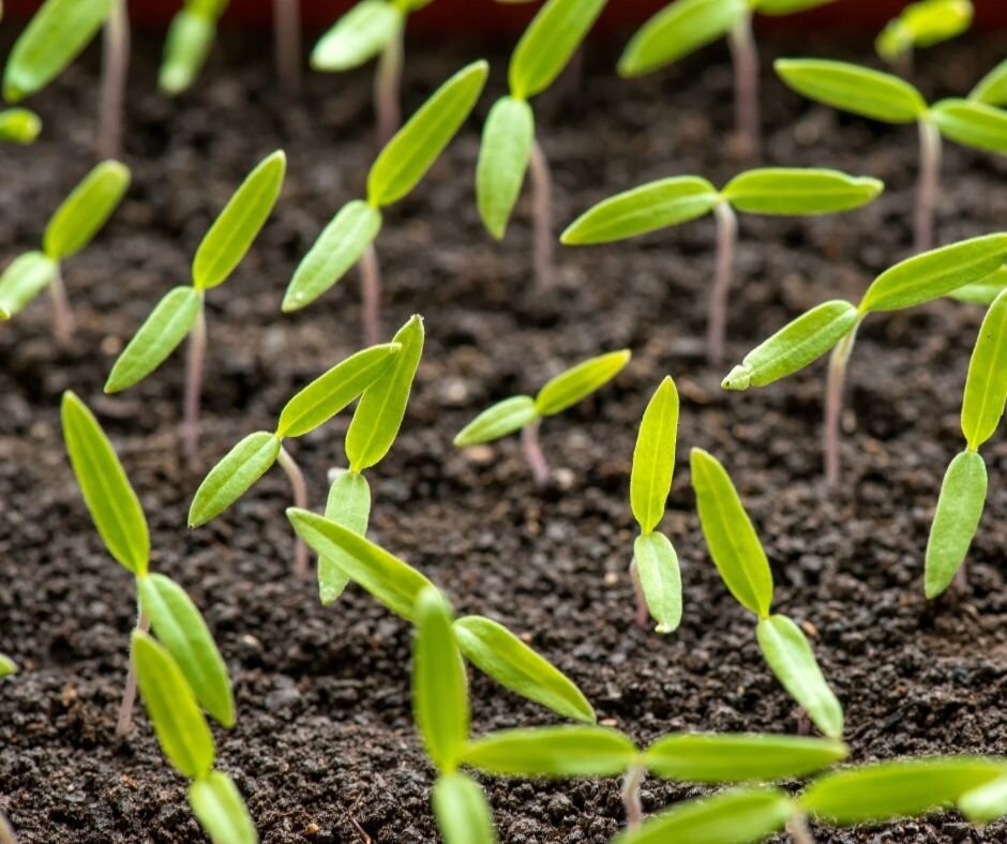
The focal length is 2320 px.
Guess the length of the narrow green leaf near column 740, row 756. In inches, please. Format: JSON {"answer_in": 0.7}
